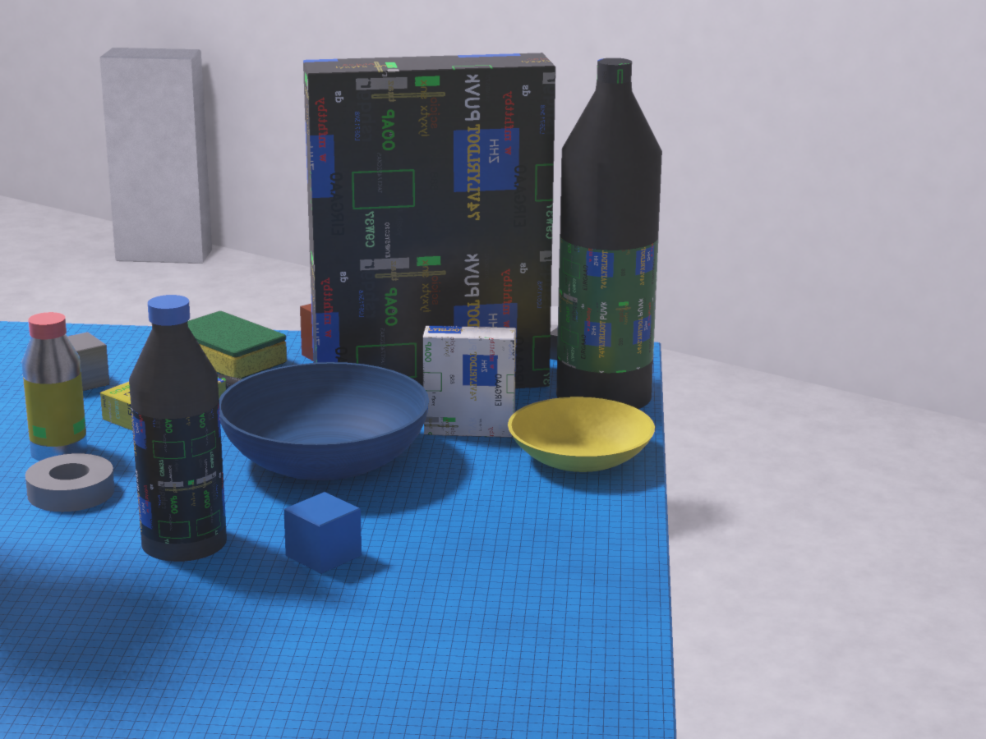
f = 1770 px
nearer the camera, the spot at (245, 245) or the spot at (809, 294):
The spot at (809, 294).
nearer the camera, the box @ (430, 204) or the spot at (205, 526):
The spot at (205, 526).
nearer the camera, the spot at (215, 388) or the spot at (446, 218):
The spot at (215, 388).
